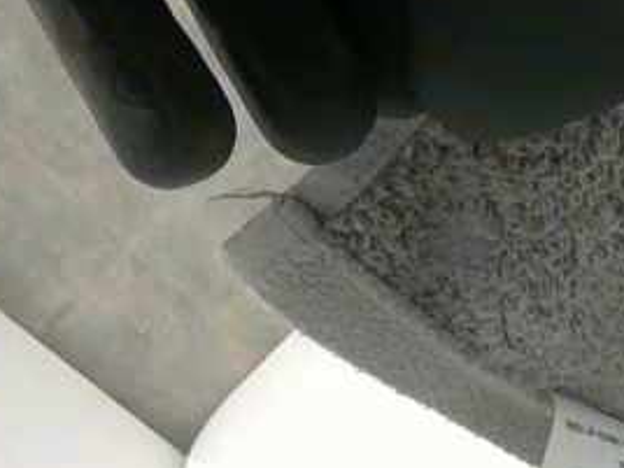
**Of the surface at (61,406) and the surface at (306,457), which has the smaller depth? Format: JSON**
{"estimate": "surface at (306,457)"}

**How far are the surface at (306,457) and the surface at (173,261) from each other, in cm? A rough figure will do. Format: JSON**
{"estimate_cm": 22}

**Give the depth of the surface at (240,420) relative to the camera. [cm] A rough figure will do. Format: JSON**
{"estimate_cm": 66}

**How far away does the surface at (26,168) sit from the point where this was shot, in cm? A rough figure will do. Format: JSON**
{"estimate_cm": 67}

